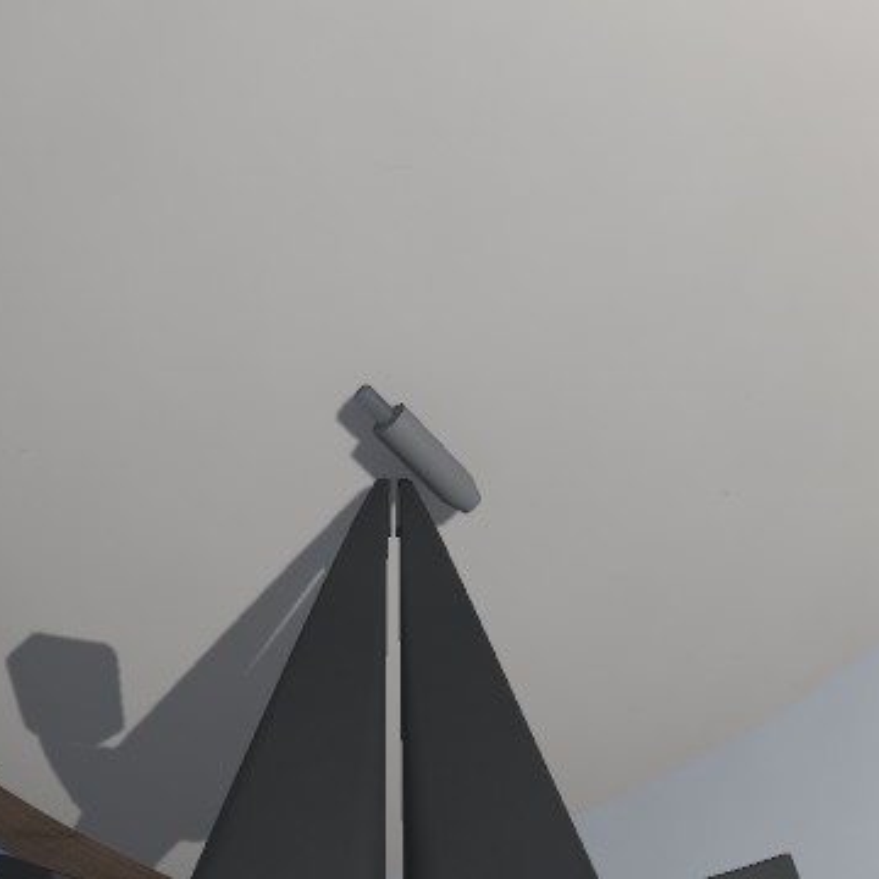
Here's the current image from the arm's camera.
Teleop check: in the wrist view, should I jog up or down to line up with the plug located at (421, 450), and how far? 1.4cm up relative to the gripper axis.
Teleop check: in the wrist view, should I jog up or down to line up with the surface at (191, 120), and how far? 10.0cm up relative to the gripper axis.
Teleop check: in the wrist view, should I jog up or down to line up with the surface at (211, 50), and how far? 11.8cm up relative to the gripper axis.
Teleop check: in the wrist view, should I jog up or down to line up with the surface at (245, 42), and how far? 11.9cm up relative to the gripper axis.
